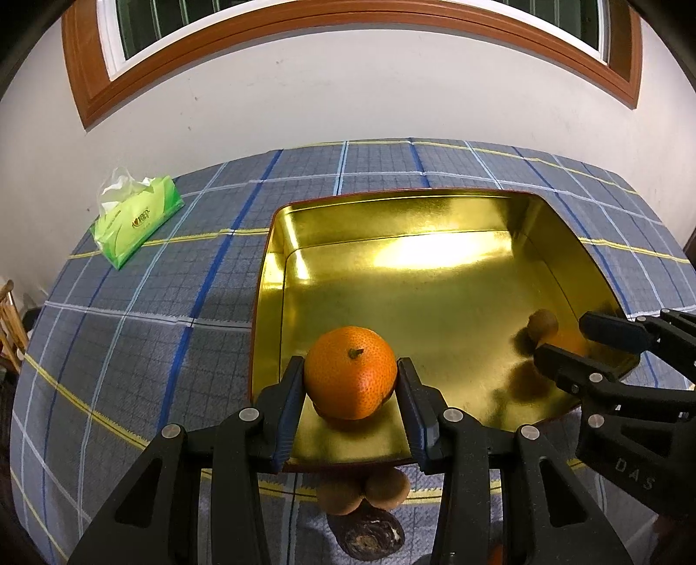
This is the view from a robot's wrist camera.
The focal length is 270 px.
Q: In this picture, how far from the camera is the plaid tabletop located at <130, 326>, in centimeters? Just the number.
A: 19.6
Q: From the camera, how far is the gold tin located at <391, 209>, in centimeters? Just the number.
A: 20.6
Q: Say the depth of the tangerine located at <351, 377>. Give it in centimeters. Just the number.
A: 9.8
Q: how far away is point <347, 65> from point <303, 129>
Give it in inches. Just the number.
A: 6.4
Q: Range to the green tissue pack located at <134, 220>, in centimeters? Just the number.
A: 24.8
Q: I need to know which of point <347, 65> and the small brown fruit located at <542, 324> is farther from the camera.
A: point <347, 65>
